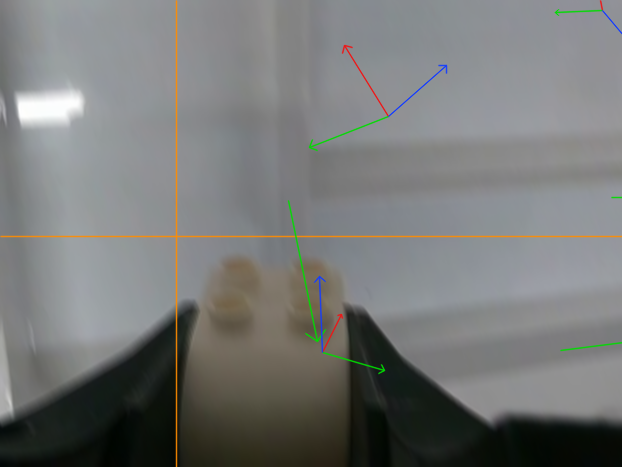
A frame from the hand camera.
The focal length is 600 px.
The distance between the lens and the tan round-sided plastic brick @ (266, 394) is 11.0 cm.
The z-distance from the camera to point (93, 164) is 22.3 cm.
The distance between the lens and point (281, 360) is 11.4 cm.
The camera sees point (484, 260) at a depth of 28.3 cm.
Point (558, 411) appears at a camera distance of 32.3 cm.
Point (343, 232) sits 25.8 cm from the camera.
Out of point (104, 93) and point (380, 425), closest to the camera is point (380, 425).
